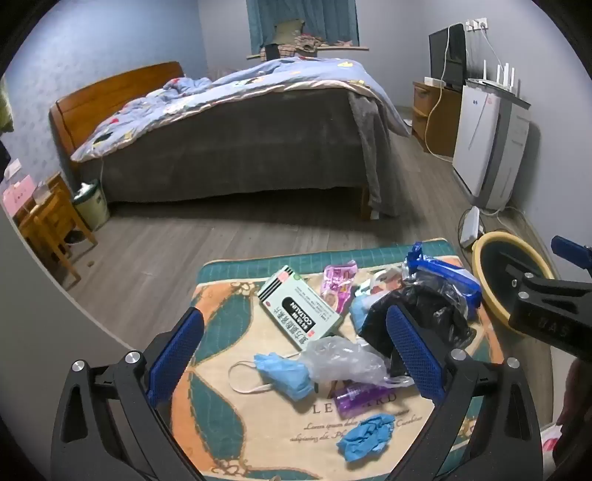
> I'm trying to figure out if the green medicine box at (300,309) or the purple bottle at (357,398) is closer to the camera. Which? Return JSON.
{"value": "purple bottle"}
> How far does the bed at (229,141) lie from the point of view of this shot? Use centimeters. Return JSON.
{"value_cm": 75.5}
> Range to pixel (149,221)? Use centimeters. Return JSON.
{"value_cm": 102.2}
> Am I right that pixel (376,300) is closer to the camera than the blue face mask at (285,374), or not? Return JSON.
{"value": false}
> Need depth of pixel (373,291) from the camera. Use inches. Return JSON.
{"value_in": 12.1}
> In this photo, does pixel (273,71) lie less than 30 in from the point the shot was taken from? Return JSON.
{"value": false}
